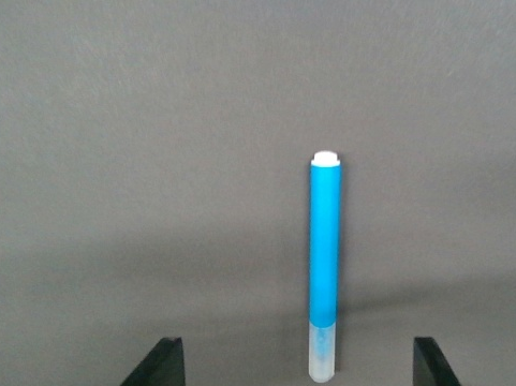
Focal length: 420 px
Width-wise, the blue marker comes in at 15 mm.
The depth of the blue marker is 218 mm.
